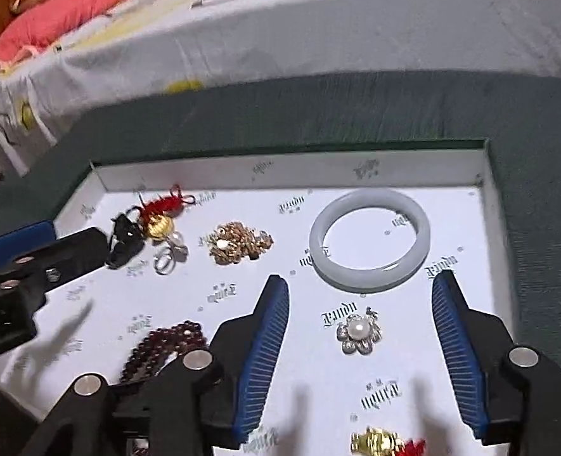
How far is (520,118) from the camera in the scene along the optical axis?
272mm

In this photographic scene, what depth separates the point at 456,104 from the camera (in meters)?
0.310

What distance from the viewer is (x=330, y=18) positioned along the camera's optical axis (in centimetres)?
39.6

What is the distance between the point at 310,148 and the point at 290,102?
6.57 inches

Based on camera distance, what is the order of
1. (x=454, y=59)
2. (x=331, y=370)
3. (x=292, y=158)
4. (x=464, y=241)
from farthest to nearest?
(x=454, y=59) → (x=292, y=158) → (x=464, y=241) → (x=331, y=370)

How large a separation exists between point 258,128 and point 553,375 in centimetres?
34.4

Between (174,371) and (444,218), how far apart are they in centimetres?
18.2

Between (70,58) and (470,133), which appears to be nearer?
(470,133)

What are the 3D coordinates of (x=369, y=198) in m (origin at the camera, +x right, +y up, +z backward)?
(0.055, 0.018, -0.233)

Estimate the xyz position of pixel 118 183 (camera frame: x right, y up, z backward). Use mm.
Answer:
(-149, 36, -331)

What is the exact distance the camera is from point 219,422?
0.070 metres

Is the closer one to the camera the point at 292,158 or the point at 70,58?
the point at 292,158

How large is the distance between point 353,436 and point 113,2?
1.435 meters

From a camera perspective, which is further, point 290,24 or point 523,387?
point 290,24

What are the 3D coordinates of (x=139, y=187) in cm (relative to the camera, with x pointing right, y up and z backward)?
(-12.4, 3.2, -32.3)

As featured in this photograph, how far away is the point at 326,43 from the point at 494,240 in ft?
1.072

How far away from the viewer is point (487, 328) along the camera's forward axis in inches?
3.26

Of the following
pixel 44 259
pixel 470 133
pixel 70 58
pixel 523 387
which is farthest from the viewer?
pixel 70 58

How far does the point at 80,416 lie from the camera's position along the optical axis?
0.220ft

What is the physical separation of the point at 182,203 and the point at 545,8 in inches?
15.56

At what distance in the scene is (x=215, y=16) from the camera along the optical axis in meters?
0.469

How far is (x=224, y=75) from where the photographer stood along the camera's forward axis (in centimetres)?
49.2

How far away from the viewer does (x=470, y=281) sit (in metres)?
0.181
